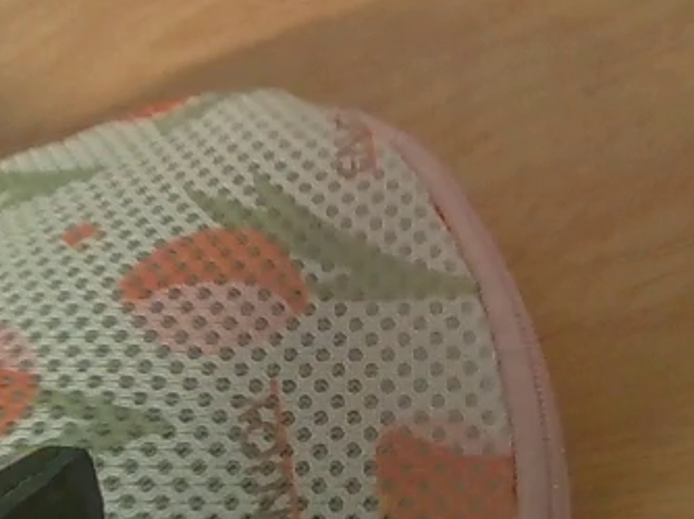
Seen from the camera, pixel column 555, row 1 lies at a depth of 6.9 in.
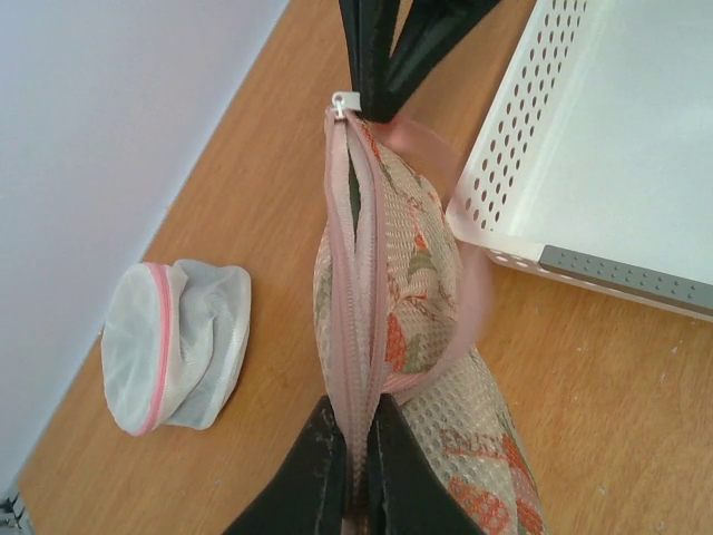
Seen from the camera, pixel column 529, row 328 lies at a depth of 12.0 in.
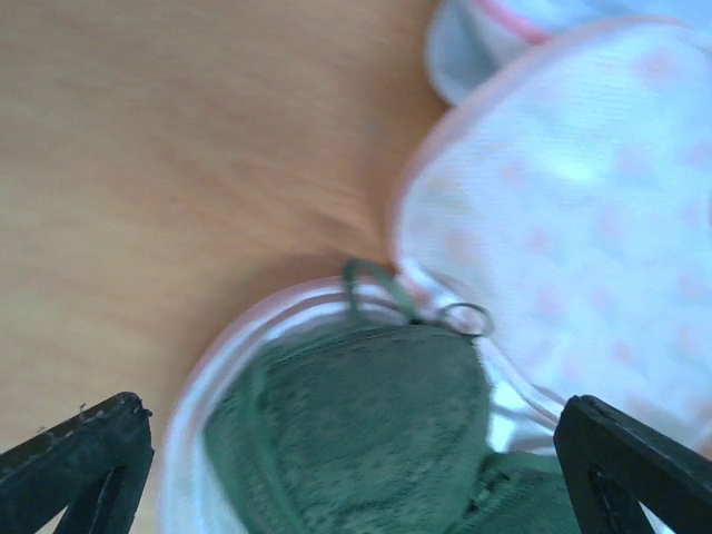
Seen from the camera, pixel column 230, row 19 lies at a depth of 9.6 in.
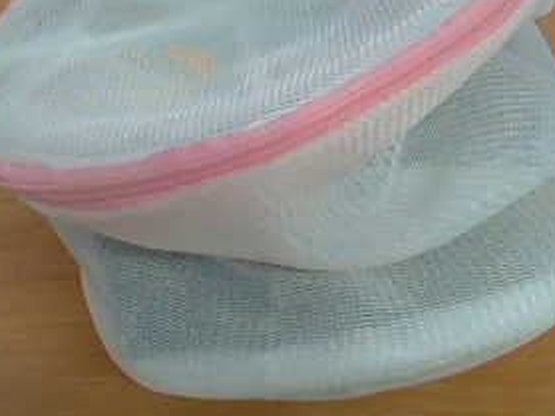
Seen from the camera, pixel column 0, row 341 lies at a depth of 8.6 in.
